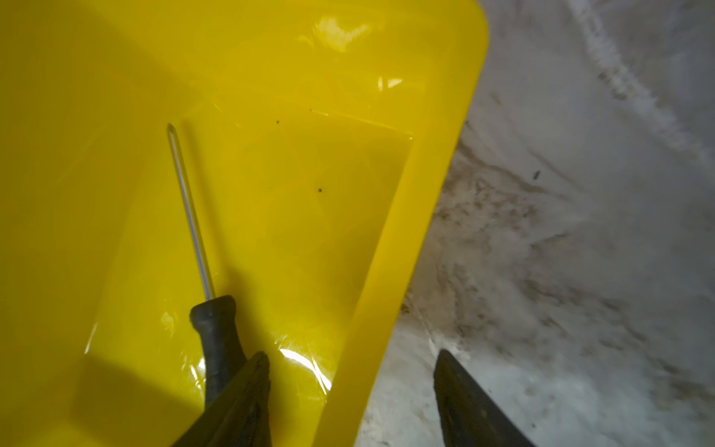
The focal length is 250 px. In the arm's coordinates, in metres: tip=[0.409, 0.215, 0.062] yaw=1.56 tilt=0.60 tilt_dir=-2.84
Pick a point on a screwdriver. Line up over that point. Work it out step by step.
Screwdriver: pixel (212, 315)
Where the gripper would land: (349, 363)
Gap right in the image ≈ -0.073 m
Gap up in the image ≈ 0.009 m
Image right, in the arm's axes = (cos(yaw), sin(yaw)) = (cos(1.56), sin(1.56)) = (0.011, 1.000)
Image up, in the arm's axes = (-sin(yaw), cos(yaw)) = (-1.000, 0.011)
Move = gap right · image right + gap up · image up = -0.073 · (0.011, 1.000) + 0.009 · (-1.000, 0.011) = (-0.010, -0.073) m
New position = tip + move = (0.409, 0.215) + (-0.010, -0.073) = (0.399, 0.142) m
Length of the move = √((-0.010)² + (-0.073)²) = 0.074 m
Lined up to begin with (within 0.02 m)? 0.074 ≥ 0.02, so no
